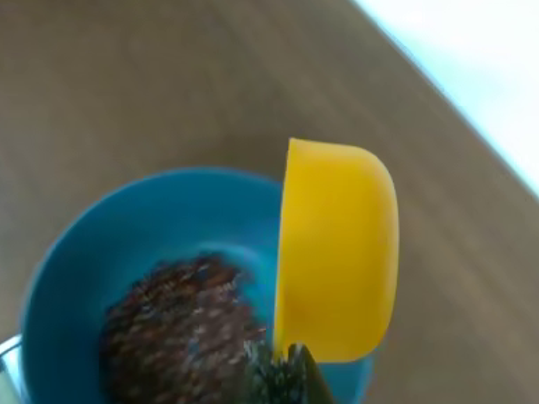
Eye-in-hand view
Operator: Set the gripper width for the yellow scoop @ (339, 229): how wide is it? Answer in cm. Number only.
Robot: 3.0
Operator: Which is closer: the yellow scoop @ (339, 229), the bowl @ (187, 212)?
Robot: yellow scoop
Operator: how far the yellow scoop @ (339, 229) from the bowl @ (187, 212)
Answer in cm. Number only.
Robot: 18.5
